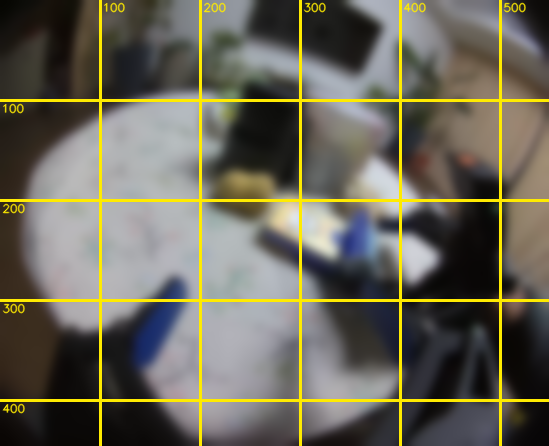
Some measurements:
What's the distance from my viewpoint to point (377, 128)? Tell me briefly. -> It's about 22.2 centimeters away.
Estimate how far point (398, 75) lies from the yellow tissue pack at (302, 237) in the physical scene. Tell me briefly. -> Around 294.3 centimeters, point to point.
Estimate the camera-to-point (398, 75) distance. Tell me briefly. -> 186.3 centimeters or so.
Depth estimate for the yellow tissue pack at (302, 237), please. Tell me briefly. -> Looks like 17.8 centimeters.
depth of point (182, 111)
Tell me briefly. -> Roughly 34.6 centimeters from the viewpoint.
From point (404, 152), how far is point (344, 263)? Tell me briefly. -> Approximately 288.6 centimeters.
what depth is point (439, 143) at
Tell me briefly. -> Estimated at 216.3 centimeters.
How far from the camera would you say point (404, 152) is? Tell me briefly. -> It's 231.7 centimeters away.
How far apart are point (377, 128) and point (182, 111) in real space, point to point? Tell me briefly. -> The distance is about 34.3 centimeters.
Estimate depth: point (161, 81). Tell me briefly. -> Point (161, 81) sits about 135.0 centimeters away.
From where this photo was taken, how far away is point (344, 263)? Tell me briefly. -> Roughly 16.3 centimeters.
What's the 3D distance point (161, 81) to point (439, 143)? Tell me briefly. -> Roughly 340.0 centimeters.
